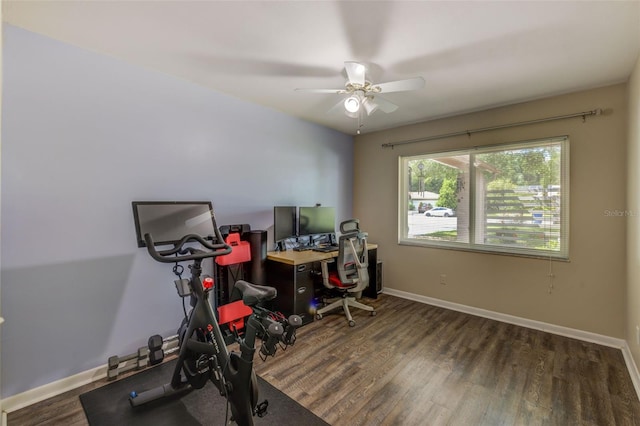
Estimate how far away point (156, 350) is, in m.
2.324
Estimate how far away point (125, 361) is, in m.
2.305
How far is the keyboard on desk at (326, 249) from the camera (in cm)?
371.9
